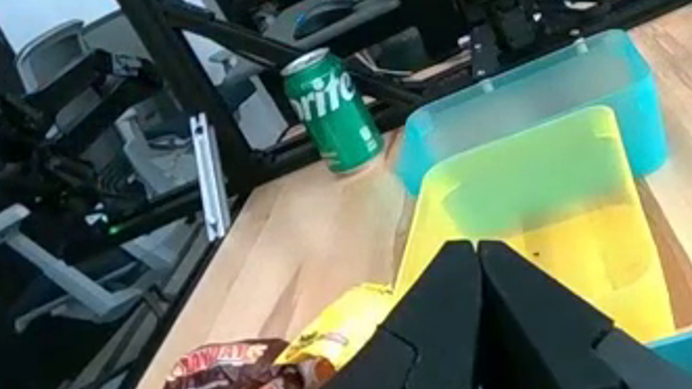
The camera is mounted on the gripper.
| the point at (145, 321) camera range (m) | 0.649 |
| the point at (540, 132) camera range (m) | 0.425 |
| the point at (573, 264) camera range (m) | 0.376 |
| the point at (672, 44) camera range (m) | 0.595 |
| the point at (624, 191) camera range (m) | 0.394 |
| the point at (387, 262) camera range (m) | 0.513 |
